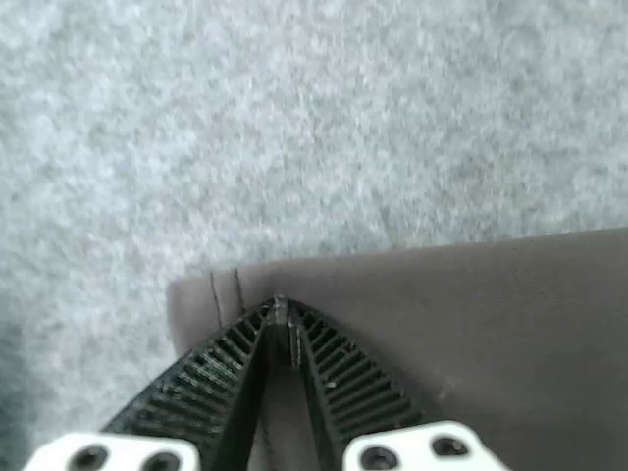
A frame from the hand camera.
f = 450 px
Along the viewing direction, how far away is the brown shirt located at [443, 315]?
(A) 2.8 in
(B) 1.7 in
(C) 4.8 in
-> (C)
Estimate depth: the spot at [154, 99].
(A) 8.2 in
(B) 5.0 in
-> (B)
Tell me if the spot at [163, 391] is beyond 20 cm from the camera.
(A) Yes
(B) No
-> (B)
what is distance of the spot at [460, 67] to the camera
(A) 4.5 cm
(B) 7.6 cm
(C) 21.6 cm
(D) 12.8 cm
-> (D)
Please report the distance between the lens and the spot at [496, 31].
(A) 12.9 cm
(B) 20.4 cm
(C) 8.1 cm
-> (A)
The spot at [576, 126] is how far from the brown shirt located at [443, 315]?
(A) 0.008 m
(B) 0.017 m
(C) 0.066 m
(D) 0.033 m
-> (C)
